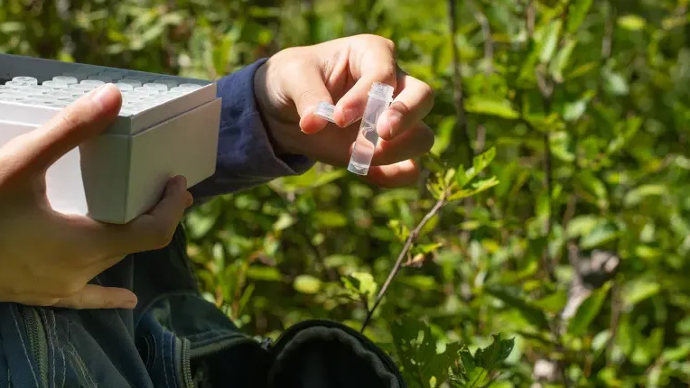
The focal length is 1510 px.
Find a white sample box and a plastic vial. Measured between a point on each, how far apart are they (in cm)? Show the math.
White sample box: at (85, 174), depth ≈ 69.4 cm
Plastic vial: at (369, 128), depth ≈ 76.7 cm
Offset across the image ≈ 13.9 cm
Depth offset = 76.7 − 69.4 = 7.3 cm
Distance = √(offset across the image² + depth offset²) = √(13.9² + 7.3²) = 15.7 cm
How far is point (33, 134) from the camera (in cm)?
67.6
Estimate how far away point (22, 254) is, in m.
0.698
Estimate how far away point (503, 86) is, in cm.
114.3
